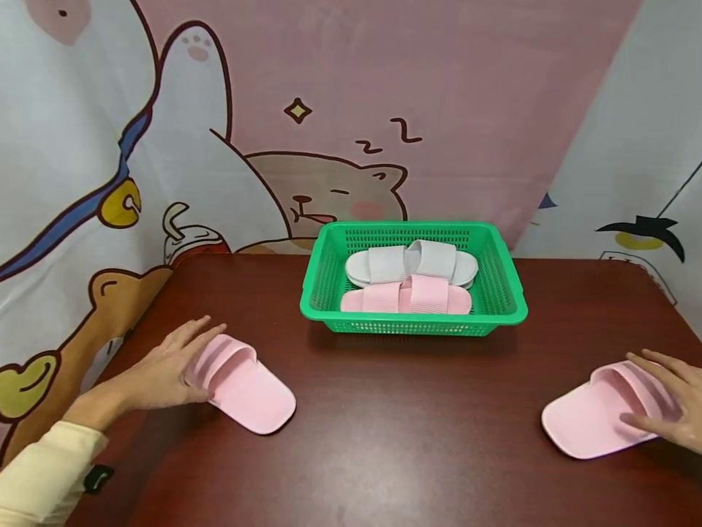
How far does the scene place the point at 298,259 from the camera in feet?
2.701

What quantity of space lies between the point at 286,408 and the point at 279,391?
30 mm

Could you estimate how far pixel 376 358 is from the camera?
576mm

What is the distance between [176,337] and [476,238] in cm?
55.8

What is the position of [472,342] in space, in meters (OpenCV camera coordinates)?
(0.210, 0.152, 0.585)

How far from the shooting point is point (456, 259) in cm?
67.1

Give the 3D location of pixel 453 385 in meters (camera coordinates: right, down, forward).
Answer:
(0.160, 0.212, 0.531)

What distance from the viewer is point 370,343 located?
59.6 cm

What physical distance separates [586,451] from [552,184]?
0.454 m

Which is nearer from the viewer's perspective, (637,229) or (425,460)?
(425,460)

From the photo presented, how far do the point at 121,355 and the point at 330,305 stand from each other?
1.261 feet

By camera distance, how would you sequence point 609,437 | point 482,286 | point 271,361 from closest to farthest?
point 609,437, point 271,361, point 482,286

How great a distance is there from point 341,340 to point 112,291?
39.5 centimetres

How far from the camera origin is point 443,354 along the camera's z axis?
0.574 metres

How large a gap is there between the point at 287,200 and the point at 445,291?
13.95 inches

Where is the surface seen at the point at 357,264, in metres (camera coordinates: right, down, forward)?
(0.013, 0.003, 0.684)

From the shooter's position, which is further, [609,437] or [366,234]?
[366,234]

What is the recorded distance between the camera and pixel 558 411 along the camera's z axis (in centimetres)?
46.8

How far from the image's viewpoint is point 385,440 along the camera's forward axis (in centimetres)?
47.6

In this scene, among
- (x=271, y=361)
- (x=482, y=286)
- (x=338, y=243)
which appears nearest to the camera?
(x=271, y=361)

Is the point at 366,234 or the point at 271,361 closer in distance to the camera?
the point at 271,361

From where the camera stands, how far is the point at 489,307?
60.0 centimetres

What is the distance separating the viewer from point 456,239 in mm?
686
